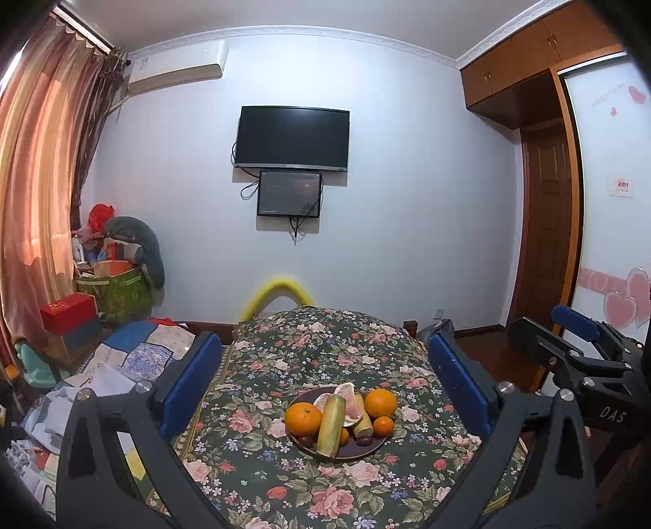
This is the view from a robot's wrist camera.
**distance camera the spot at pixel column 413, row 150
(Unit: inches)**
Roughly 63.9 in

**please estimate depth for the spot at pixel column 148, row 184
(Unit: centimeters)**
Roughly 140.6 cm

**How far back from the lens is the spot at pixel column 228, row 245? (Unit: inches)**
Roughly 62.1 in

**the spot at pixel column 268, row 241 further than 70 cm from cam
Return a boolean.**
True

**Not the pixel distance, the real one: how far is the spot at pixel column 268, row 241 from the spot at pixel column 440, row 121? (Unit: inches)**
Roughly 63.6 in

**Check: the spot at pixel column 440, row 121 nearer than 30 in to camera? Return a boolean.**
False

